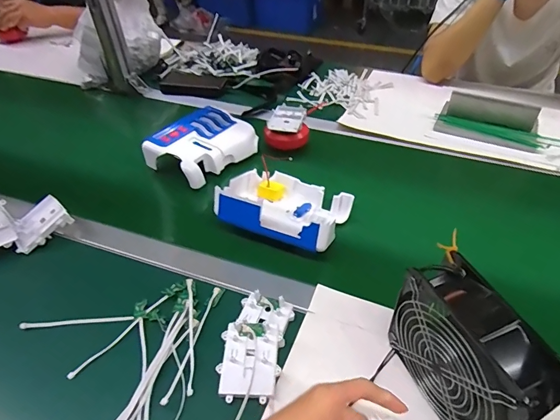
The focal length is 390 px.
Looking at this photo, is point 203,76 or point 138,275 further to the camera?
point 203,76

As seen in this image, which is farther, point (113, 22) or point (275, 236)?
point (113, 22)

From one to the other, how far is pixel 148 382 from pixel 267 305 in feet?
0.53

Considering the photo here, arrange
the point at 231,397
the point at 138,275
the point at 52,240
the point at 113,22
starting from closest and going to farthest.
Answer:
the point at 231,397
the point at 138,275
the point at 52,240
the point at 113,22

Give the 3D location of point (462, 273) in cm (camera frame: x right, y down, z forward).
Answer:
(17.7, 6.2, 36.3)

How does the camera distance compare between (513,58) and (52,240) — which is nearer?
(52,240)

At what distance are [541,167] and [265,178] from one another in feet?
1.71

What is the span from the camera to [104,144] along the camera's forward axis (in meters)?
1.12

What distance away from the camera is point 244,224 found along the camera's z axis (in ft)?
1.87

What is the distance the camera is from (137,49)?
95.9 cm

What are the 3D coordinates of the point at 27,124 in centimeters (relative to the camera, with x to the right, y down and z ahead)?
(-73.1, -24.6, 117.5)

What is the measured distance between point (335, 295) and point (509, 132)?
56.4 centimetres

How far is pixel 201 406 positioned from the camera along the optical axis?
1.361ft

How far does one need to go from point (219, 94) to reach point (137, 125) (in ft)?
0.79

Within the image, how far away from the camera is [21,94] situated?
113.9 cm

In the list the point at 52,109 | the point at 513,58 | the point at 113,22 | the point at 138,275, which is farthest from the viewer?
the point at 52,109

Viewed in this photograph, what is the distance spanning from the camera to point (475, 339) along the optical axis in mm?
301

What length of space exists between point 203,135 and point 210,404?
46.5 cm

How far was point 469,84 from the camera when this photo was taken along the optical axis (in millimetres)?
1072

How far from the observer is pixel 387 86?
0.97 meters

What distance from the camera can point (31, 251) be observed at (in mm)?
582

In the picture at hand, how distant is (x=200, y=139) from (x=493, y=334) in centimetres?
56.8

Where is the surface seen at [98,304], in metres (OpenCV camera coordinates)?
(-0.234, 0.123, 0.508)
